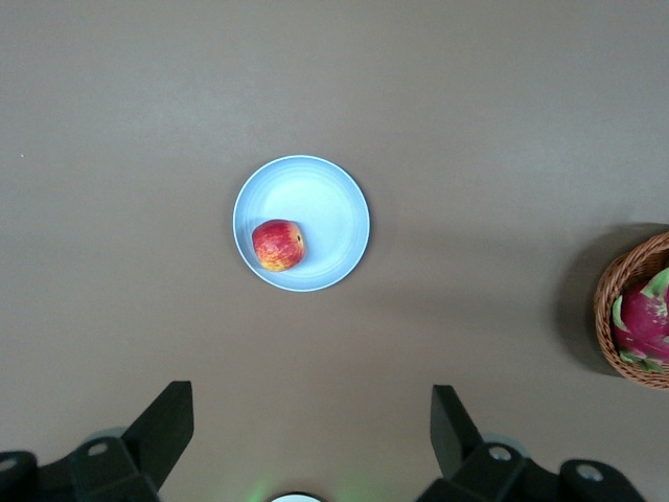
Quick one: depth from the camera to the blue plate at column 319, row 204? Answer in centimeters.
60.2 cm.
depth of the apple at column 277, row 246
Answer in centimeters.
The depth is 54.9 cm.
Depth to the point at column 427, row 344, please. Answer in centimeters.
It's about 65.3 cm away.
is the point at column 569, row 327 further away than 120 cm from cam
no
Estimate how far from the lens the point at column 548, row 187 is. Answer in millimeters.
Its depth is about 601 mm.
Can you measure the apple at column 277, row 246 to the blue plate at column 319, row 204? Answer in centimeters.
Around 9.9 cm, point to point.
